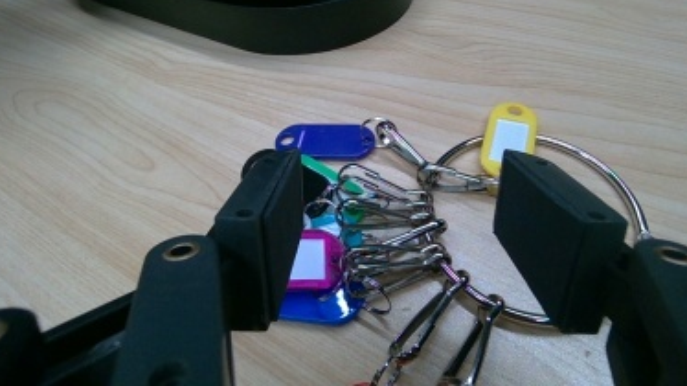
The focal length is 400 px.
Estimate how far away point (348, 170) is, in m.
0.178
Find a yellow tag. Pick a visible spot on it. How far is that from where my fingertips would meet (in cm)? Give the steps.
Where the fingertips would meet: pixel (398, 188), depth ≈ 11.2 cm
Yellow tag: pixel (511, 127), depth ≈ 17.9 cm
Forward = object depth - fingertip depth = 17.9 - 11.2 = 6.7 cm
Right of the fingertips ≈ 5.6 cm
Down from the fingertips ≈ -2.3 cm
Total distance = √(forward² + right² + down²) = √(6.7² + 5.6² + (-2.3)²) = 9.0 cm
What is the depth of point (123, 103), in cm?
22.1
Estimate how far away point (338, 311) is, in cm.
13.3
